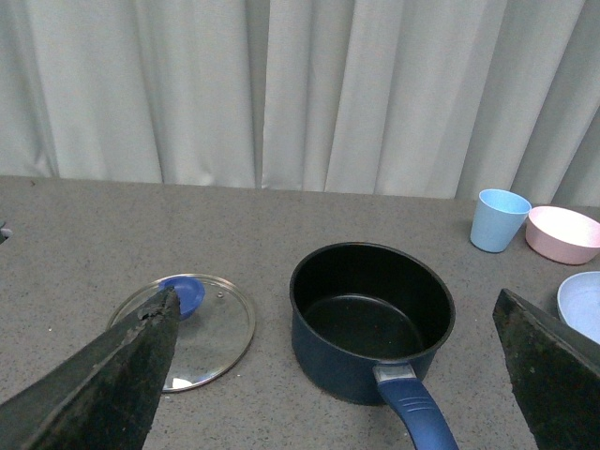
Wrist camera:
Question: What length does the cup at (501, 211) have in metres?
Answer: 0.103 m

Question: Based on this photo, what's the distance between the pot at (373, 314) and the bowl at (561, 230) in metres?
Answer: 0.415 m

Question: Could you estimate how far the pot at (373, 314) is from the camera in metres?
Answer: 0.464 m

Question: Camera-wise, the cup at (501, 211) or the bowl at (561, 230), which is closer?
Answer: The cup

